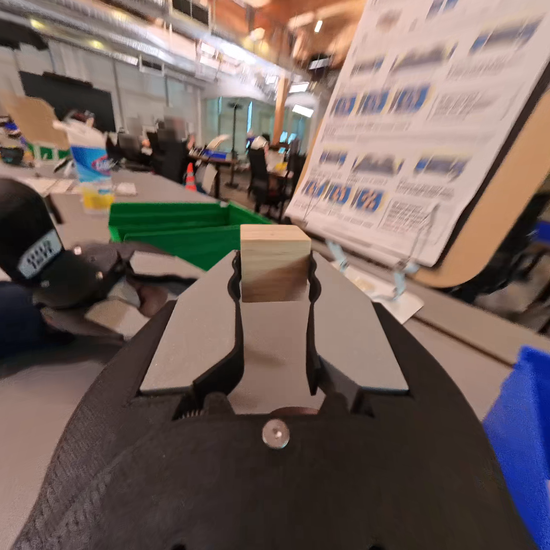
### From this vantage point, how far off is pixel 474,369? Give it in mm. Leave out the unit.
336

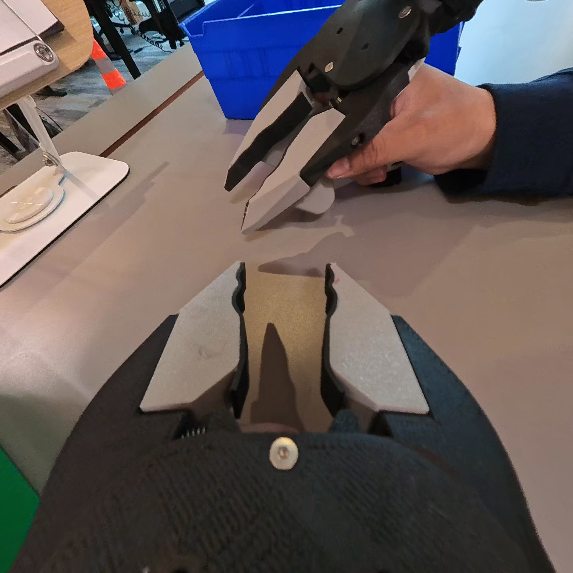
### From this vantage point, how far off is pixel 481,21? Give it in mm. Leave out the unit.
381

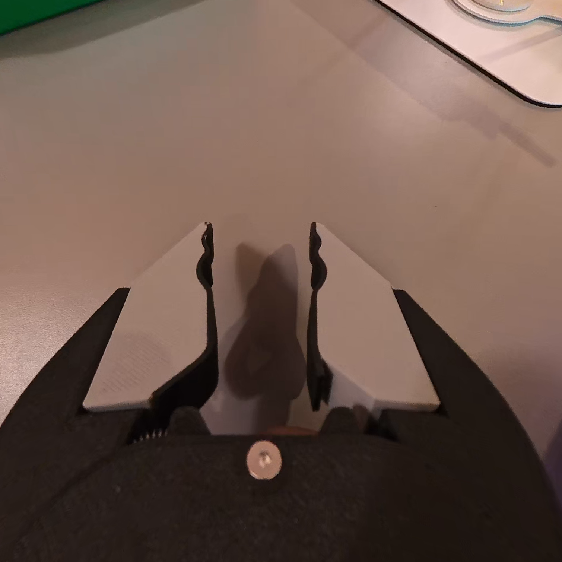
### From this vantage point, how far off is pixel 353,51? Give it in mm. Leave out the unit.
229

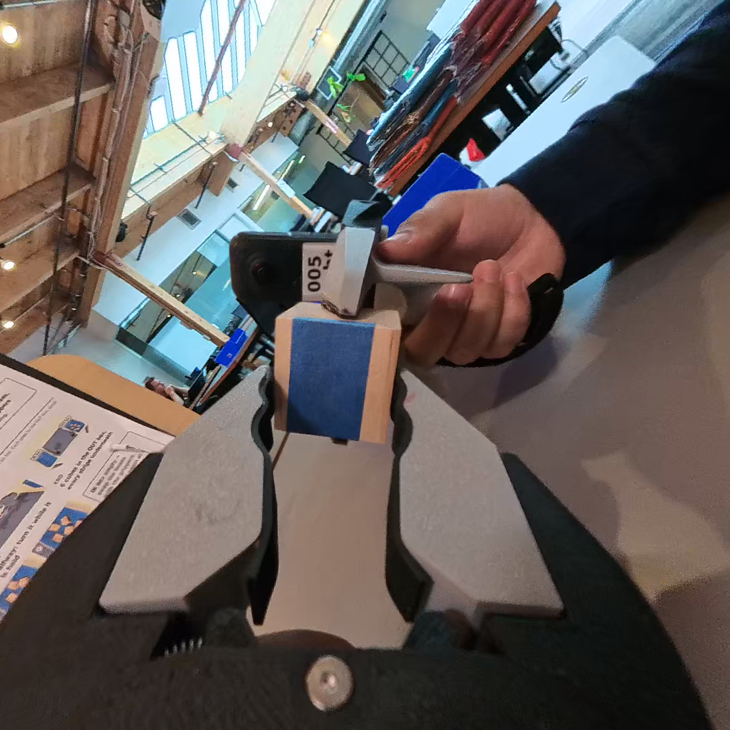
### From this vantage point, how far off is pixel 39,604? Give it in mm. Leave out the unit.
54

